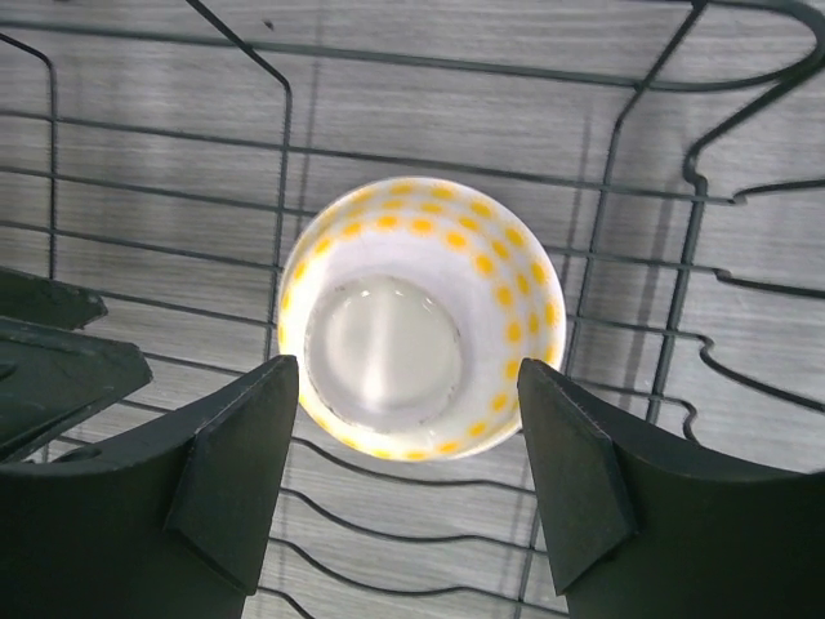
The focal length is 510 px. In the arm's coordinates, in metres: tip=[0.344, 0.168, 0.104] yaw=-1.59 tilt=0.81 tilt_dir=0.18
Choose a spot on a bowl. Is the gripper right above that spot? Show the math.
Bowl: at (419, 316)
Going straight down, the gripper lands at: (413, 361)
Offset right in the image ~ 0.002 m
Offset up in the image ~ 0.014 m
Image right, in the arm's axes = (cos(yaw), sin(yaw)) = (cos(-1.59), sin(-1.59)) = (-0.019, -1.000)
Image up, in the arm's axes = (-sin(yaw), cos(yaw)) = (1.000, -0.019)
Move = offset right * image right + offset up * image up = 0.002 * (-0.019, -1.000) + 0.014 * (1.000, -0.019) = (0.014, -0.002) m
Target = tip + move = (0.344, 0.168) + (0.014, -0.002) = (0.358, 0.166) m
Distance to move = sqrt(0.014**2 + (-0.002)**2) = 0.014 m
Lined up (within 0.02 m)? 0.014 < 0.02, so yes
